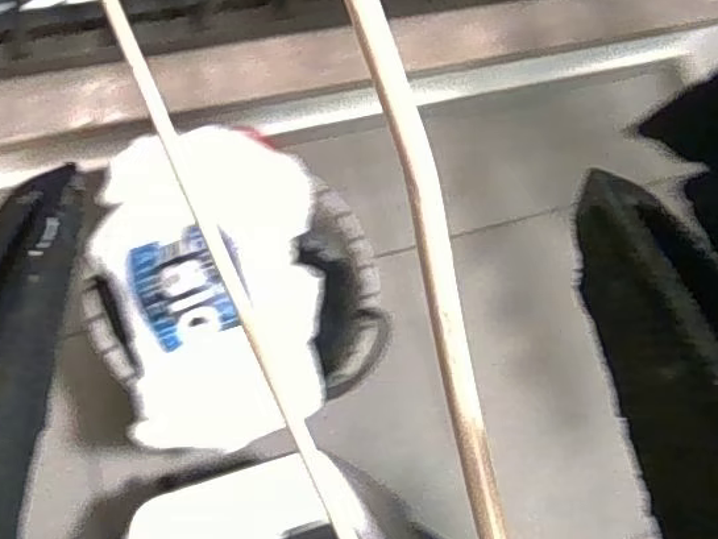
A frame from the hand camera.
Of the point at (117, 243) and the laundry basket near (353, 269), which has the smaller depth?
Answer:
the point at (117, 243)
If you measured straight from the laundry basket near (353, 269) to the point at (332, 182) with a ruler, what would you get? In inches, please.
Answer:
about 16.3 in
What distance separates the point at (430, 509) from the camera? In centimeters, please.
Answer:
about 147.0 cm
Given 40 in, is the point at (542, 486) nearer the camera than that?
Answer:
no
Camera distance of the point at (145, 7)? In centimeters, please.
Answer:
about 112.4 cm
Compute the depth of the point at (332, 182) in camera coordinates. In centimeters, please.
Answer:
about 154.5 cm
